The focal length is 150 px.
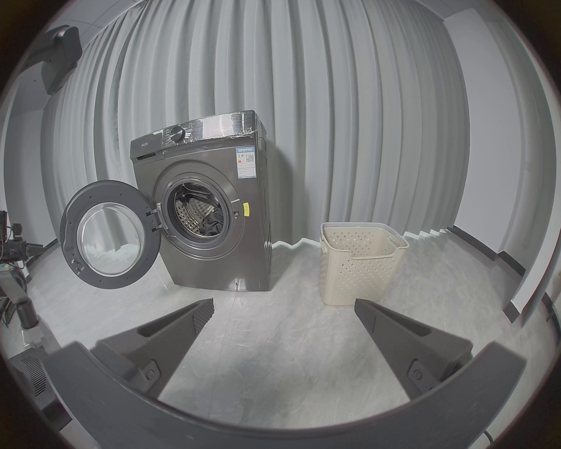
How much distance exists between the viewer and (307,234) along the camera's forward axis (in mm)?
1263

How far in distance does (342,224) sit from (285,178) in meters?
0.497

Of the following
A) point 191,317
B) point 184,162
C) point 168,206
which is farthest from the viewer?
point 168,206

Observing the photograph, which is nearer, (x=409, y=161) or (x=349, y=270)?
(x=349, y=270)

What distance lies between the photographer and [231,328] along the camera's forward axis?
1.913 ft

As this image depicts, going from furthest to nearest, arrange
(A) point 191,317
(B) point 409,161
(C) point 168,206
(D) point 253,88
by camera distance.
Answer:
1. (B) point 409,161
2. (D) point 253,88
3. (C) point 168,206
4. (A) point 191,317

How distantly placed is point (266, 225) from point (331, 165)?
25.15 inches

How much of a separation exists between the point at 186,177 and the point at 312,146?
79.5cm

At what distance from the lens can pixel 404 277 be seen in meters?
0.789

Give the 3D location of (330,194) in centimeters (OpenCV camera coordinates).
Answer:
(36.8, -22.8, 109.6)

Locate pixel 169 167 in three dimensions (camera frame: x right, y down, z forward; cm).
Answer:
(-45.3, -23.4, 50.7)

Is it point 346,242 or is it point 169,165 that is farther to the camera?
point 346,242

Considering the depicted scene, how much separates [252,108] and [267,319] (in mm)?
1201

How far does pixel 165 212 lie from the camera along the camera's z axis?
58.7cm

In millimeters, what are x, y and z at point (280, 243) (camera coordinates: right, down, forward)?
(-1, 155, 1234)

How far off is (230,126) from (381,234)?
2.841ft

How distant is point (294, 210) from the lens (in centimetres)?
112.4

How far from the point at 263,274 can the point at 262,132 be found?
675 mm

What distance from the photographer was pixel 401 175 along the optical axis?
933 mm

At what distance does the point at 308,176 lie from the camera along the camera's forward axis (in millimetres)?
1043

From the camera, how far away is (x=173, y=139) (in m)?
0.441

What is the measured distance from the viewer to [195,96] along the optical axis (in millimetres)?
745

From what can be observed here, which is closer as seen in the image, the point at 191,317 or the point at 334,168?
the point at 191,317
